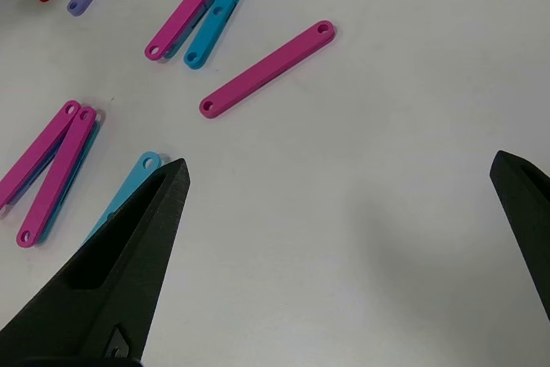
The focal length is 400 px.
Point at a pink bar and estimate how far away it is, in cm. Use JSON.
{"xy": [313, 39], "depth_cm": 31.7}
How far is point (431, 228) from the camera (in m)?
0.254
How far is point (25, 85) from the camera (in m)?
0.401
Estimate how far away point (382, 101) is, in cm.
29.4
